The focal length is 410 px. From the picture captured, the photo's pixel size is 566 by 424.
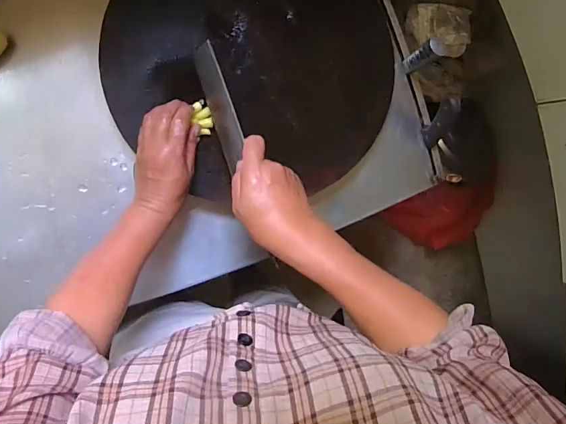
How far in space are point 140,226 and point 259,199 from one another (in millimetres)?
147

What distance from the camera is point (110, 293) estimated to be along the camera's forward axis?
0.393 metres

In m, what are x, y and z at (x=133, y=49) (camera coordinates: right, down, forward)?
(-0.195, -0.214, 0.489)

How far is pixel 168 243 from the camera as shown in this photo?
60.1 centimetres

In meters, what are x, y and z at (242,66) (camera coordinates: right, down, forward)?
(-0.053, -0.199, 0.540)

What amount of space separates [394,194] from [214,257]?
0.323 meters

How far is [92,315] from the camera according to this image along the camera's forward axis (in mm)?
364

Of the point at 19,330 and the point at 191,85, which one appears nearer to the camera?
the point at 19,330

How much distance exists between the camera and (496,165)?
126.3 cm

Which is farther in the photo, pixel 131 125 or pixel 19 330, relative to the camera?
pixel 131 125

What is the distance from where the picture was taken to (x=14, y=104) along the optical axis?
0.483 m

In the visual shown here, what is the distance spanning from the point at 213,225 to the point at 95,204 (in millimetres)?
171

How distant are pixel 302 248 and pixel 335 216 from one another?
10.98 inches

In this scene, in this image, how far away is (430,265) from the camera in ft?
5.762

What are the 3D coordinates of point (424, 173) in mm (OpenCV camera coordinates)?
(253, -62, 701)

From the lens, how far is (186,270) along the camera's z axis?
0.610 metres

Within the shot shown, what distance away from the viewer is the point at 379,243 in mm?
1724

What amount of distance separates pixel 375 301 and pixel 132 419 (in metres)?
0.252

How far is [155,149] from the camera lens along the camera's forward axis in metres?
0.465

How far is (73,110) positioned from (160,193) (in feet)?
0.640
